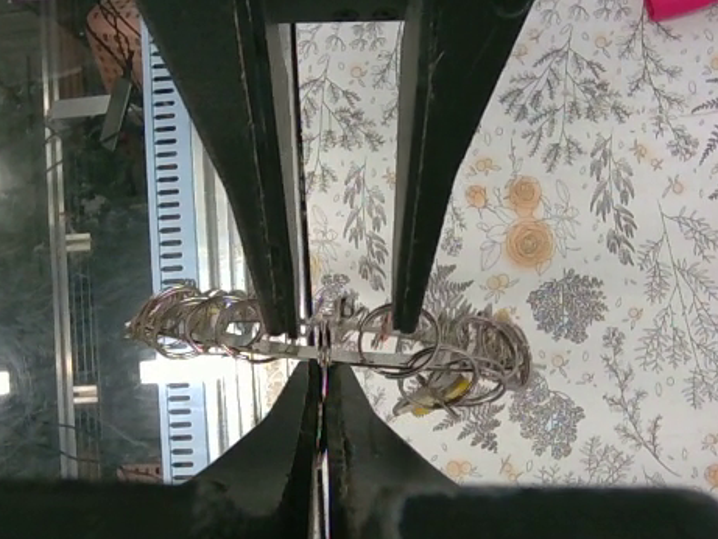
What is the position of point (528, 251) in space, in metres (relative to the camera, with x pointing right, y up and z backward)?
(0.138, 0.014, -0.507)

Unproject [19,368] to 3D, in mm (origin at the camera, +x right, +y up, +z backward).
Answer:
(-295, -86, -509)

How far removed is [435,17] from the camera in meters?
0.099

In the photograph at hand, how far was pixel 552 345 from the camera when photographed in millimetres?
502

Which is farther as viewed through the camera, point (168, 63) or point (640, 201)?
point (640, 201)

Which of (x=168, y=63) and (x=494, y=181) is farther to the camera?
(x=494, y=181)

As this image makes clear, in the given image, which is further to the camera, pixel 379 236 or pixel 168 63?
pixel 379 236

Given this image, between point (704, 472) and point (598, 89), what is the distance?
1.056 feet

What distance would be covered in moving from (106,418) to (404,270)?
17.88 inches

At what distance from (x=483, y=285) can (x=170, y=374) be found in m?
0.272

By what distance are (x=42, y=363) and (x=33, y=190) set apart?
0.494 feet

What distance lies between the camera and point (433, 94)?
107 millimetres

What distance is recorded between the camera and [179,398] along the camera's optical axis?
505 mm

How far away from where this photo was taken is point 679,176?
50.8 centimetres

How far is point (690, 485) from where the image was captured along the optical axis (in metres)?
0.494

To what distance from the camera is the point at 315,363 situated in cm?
13.5

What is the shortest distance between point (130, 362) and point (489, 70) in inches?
18.53

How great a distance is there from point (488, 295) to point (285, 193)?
0.405m

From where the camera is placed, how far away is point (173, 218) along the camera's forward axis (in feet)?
1.683

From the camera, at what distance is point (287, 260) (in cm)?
12.9

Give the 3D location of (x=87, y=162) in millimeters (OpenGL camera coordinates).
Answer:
(-235, 92, -518)
